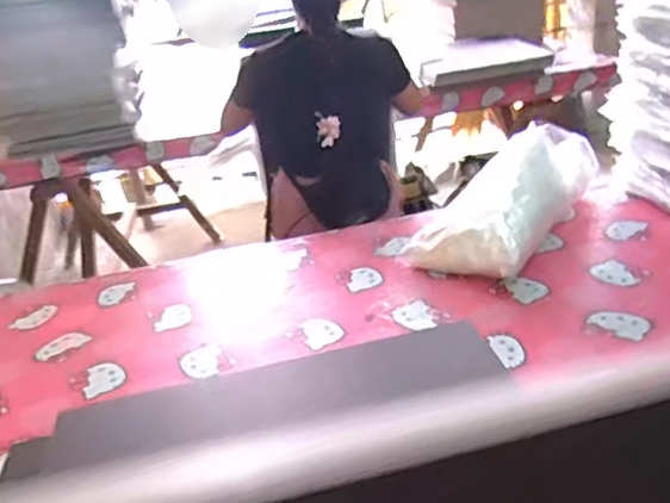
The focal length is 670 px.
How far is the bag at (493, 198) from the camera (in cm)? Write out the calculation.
Opposite edges: (445, 273), (583, 136)
Physical size: about 34.0 cm
Size in the image = sqrt((583 - 445)^2 + (273 - 136)^2) = 194 px
Distance from the camera = focal length * physical size / size in the image = 670 * 34.0 / 194 = 117.4 cm
